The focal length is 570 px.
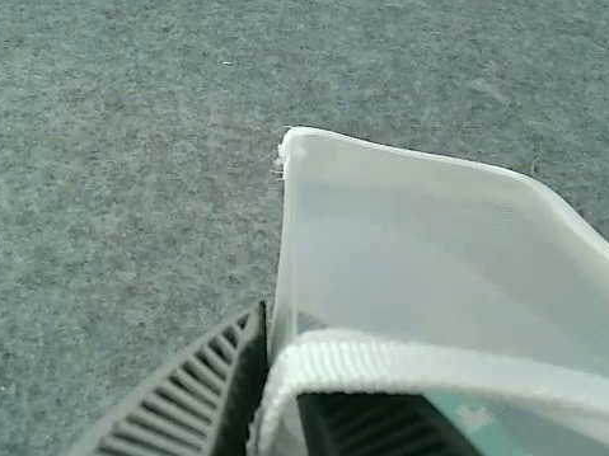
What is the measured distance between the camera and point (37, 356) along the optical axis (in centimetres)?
23.4

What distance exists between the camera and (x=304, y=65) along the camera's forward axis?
33.8 cm

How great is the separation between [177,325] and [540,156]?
0.213 m

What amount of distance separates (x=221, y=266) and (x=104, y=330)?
5.5cm

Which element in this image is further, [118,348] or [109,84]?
[109,84]

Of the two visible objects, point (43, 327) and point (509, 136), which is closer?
point (43, 327)

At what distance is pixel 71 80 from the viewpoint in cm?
31.9

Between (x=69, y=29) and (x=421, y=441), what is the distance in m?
0.330

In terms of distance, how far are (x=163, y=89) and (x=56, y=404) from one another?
0.174 metres

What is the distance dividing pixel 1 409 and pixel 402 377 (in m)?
0.187

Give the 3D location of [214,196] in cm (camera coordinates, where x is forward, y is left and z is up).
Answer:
(28.2, 4.4, 1.5)

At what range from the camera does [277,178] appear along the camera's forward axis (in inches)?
11.42

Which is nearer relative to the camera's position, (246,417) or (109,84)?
(246,417)

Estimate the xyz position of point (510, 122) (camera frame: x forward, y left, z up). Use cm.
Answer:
(32.5, -11.7, 6.0)

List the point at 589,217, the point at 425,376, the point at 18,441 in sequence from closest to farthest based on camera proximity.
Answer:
the point at 425,376, the point at 18,441, the point at 589,217

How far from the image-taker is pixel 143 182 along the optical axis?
284 mm

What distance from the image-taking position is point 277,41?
1.142 ft

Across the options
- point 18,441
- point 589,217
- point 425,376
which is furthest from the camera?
point 589,217

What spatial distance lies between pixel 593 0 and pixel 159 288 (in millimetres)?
349

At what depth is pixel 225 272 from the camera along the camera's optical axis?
0.845 feet

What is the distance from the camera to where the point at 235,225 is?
27.3 centimetres

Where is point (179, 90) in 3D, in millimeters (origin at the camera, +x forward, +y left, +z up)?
(320, 68, 75)

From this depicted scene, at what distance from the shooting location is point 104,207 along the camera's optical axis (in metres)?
0.274
